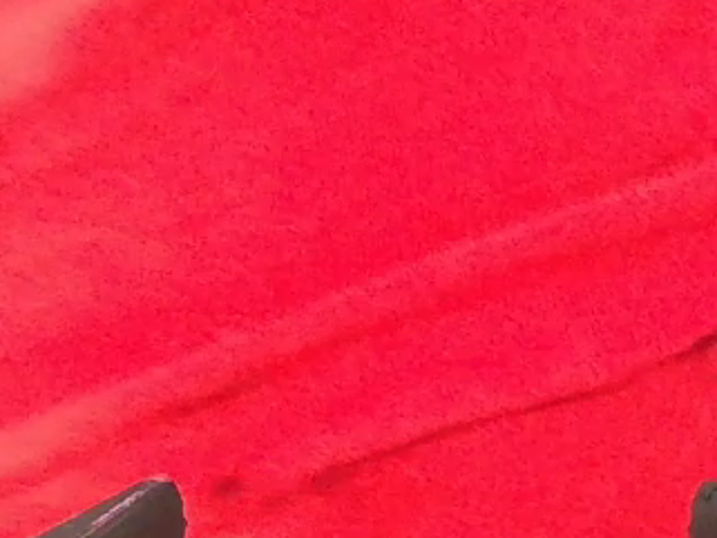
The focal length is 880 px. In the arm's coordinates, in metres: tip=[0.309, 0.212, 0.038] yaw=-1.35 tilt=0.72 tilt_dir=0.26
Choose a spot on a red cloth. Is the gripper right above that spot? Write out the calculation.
Red cloth: at (443, 206)
Where the gripper would land: (441, 456)
Gap right in the image ~ 0.001 m
Gap up in the image ~ 0.051 m
Image right, in the arm's axes = (cos(yaw), sin(yaw)) = (cos(-1.35), sin(-1.35)) = (0.219, -0.976)
Image up, in the arm's axes = (-sin(yaw), cos(yaw)) = (0.976, 0.219)
Move = gap right * image right + gap up * image up = 0.001 * (0.219, -0.976) + 0.051 * (0.976, 0.219) = (0.050, 0.010) m
Target = tip + move = (0.309, 0.212) + (0.050, 0.010) = (0.359, 0.222) m
Distance to move = sqrt(0.050**2 + 0.010**2) = 0.051 m
Lined up (within 0.02 m)? 0.051 >= 0.02, so no
